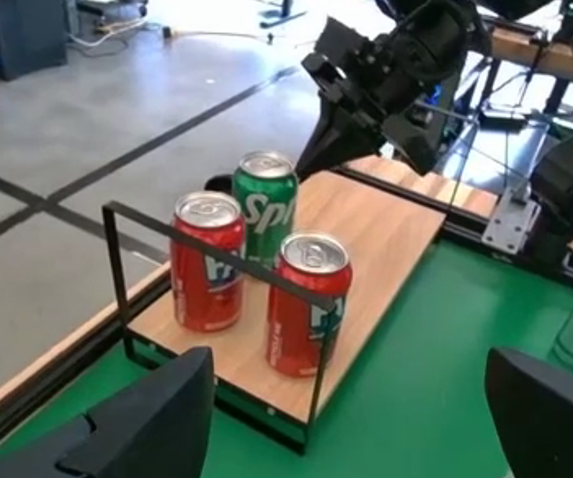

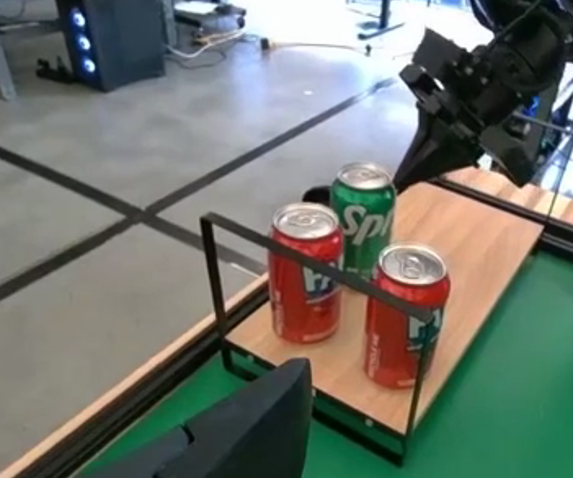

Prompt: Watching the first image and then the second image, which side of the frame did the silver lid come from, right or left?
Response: Left

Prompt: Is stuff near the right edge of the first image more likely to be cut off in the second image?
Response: Yes

